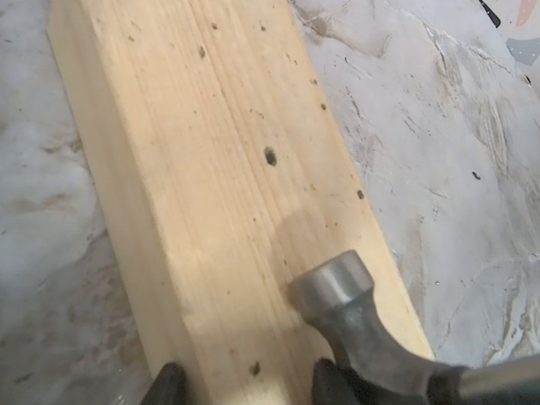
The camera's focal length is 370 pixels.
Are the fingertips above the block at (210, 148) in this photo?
no
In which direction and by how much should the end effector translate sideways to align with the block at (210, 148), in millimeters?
10 millimeters left
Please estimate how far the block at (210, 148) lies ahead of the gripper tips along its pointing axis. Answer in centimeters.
3.3 centimeters
